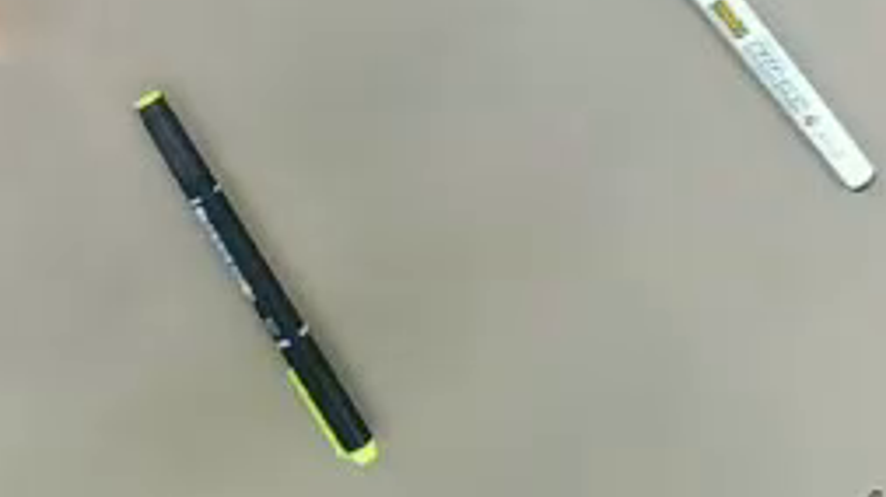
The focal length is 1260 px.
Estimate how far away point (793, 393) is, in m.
0.414
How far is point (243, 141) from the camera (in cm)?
38.0
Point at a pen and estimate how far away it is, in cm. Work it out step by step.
Location: (253, 278)
Endpoints: (142, 100), (365, 461)
Span in pixels = sqrt((365 - 142)^2 + (461 - 100)^2) = 424 px
Physical span: about 13.3 cm
Distance = focal length * physical span / span in pixels = 1260 * 13.3 / 424 = 39.5 cm
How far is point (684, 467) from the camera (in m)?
0.417
